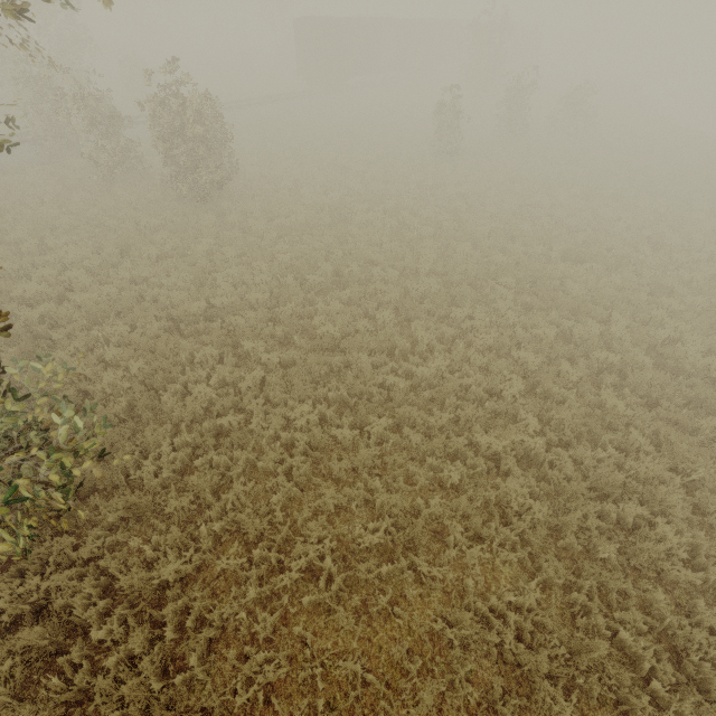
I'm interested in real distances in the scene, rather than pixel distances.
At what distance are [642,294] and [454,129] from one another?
13.8m

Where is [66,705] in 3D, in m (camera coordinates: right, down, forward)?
(-3.69, 4.39, 4.53)

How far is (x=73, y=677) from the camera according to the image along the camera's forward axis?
462 centimetres

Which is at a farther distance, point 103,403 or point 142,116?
point 142,116

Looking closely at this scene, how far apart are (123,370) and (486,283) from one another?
1073 centimetres

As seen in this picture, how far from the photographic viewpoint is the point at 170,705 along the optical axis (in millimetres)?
4488

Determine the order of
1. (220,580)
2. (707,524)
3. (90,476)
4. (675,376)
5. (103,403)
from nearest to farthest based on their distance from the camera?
(220,580)
(90,476)
(707,524)
(103,403)
(675,376)

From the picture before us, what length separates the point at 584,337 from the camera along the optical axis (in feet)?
31.4

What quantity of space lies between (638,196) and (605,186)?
1.97 metres

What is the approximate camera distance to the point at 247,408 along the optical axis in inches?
297

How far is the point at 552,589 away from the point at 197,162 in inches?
676

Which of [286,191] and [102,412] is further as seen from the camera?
[286,191]

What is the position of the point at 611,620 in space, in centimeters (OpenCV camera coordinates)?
(379, 393, 536)

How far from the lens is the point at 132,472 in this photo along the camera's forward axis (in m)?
6.48

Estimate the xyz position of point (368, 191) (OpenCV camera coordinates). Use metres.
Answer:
(0.48, -7.50, 16.17)

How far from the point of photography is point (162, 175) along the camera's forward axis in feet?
50.6

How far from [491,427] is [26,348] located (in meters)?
11.0

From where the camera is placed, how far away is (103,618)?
514cm

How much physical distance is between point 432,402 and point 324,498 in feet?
11.4

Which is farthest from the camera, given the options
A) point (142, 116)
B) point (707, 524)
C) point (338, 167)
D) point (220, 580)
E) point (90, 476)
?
point (142, 116)

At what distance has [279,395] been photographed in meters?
7.96

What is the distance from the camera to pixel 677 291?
37.0 ft

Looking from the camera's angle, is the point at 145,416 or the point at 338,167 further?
the point at 338,167
